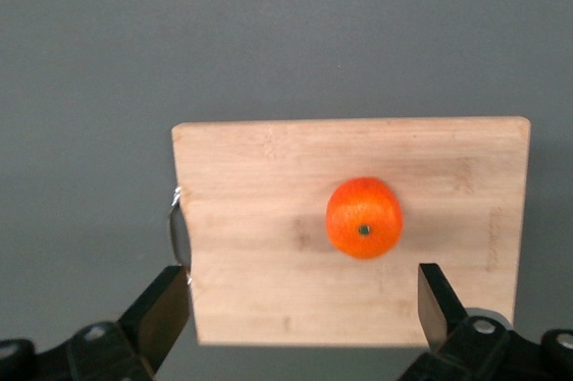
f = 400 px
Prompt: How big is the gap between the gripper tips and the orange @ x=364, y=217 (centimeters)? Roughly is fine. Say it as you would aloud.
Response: seventeen centimetres

